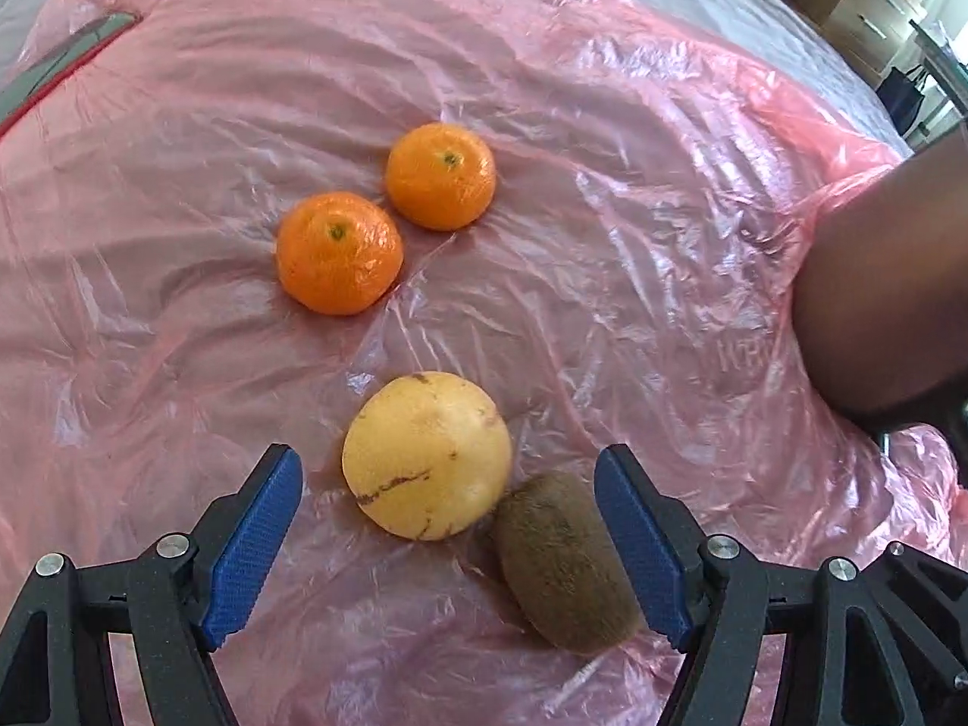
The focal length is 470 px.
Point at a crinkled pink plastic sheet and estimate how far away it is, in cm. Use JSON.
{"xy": [98, 348], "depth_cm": 13.9}
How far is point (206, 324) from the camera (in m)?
0.154
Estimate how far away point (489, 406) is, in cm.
13.8
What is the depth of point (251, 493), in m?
0.089
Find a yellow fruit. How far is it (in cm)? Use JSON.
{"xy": [426, 458], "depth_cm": 12.3}
